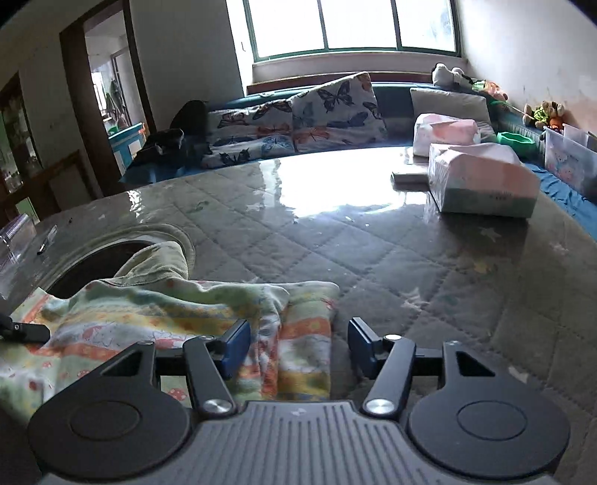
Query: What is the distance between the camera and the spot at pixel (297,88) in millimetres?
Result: 1787 mm
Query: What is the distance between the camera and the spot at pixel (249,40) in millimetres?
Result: 2000 mm
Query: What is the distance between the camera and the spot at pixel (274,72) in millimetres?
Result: 2104 mm
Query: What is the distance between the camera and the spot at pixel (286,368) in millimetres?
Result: 142 mm
